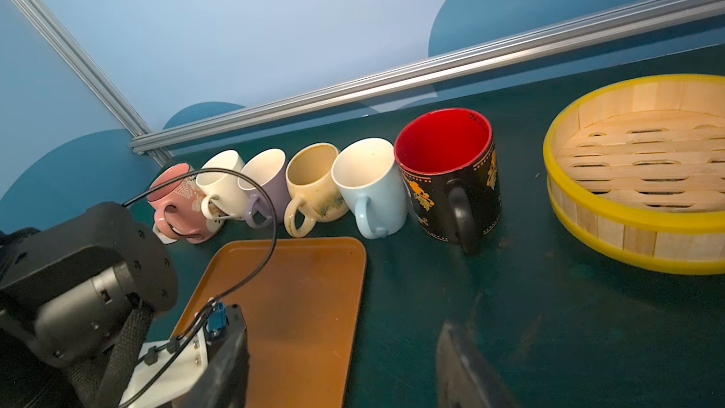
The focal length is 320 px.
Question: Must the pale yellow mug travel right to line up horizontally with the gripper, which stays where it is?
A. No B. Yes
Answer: B. Yes

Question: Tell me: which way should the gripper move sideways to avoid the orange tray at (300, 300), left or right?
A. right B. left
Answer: A. right

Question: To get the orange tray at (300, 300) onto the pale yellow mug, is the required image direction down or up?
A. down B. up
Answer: B. up

